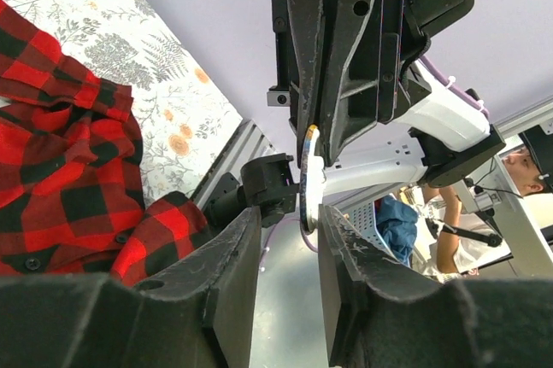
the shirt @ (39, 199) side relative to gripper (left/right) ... left
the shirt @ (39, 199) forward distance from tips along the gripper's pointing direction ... 123 millimetres
